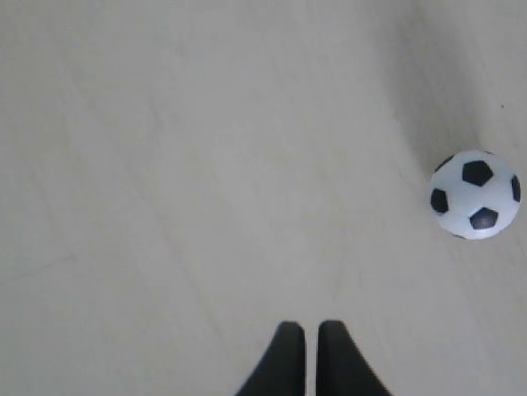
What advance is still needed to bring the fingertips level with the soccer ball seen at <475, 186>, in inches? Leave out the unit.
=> 3.0
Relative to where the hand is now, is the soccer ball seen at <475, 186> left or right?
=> right
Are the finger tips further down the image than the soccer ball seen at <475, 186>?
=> yes
